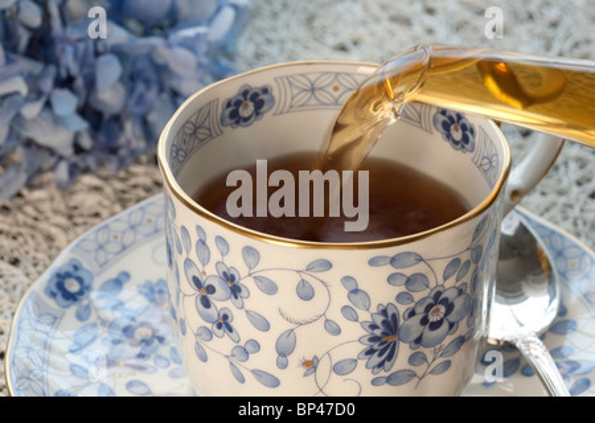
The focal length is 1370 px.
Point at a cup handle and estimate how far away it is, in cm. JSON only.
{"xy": [532, 169], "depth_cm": 36.4}
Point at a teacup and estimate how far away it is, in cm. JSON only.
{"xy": [325, 284], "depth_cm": 29.5}
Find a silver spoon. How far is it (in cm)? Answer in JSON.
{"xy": [526, 302], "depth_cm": 36.2}
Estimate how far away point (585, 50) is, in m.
0.480
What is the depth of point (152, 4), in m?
0.404
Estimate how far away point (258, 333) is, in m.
0.305
